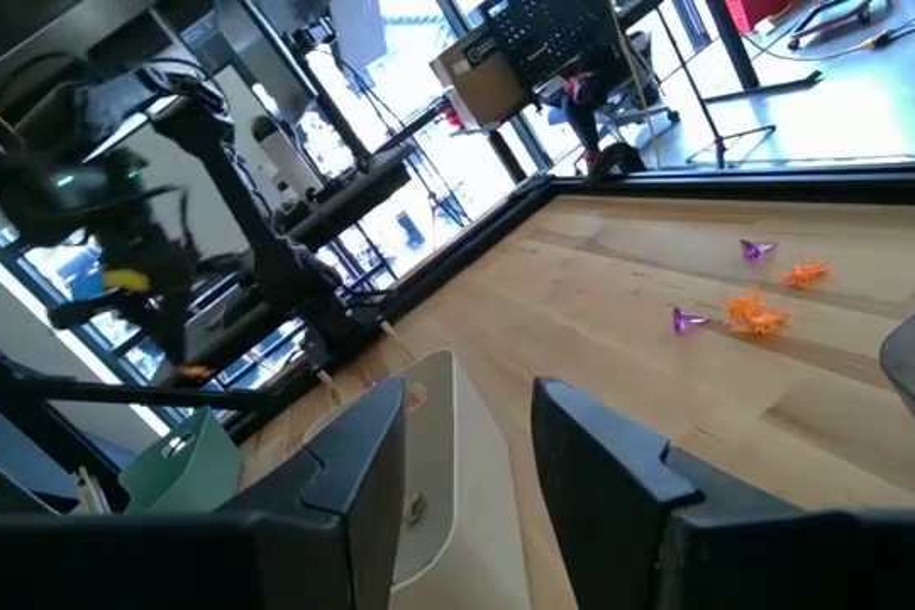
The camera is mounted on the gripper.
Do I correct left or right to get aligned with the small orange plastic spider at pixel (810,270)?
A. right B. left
A
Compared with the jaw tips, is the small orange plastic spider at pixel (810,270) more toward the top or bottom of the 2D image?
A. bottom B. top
B
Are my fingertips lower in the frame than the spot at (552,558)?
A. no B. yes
A
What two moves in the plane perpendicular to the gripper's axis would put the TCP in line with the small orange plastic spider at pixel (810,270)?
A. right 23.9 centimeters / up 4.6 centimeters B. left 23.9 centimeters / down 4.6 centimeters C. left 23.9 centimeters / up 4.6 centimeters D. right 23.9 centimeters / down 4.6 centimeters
D
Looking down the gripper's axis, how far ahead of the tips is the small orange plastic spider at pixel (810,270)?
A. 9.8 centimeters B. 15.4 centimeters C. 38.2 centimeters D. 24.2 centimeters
D
